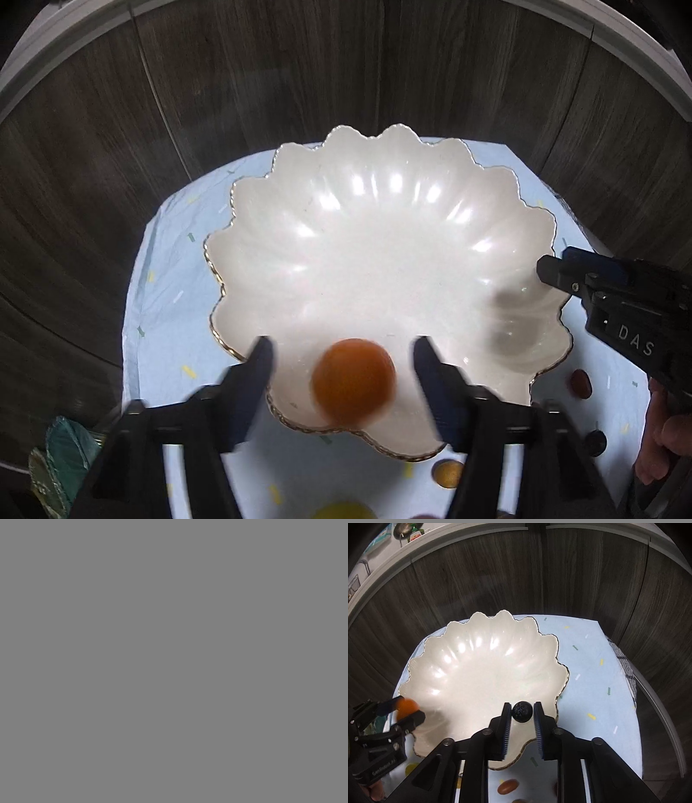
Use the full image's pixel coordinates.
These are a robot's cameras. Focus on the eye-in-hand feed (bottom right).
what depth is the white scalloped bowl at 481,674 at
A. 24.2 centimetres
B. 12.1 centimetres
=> A
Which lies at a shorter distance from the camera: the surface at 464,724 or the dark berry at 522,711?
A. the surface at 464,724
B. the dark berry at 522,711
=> B
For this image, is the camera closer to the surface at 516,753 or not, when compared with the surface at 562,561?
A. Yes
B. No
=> A
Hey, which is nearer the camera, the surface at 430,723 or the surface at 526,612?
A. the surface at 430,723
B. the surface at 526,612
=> A
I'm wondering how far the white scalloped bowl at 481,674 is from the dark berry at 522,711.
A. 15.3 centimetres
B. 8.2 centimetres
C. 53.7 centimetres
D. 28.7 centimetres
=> A
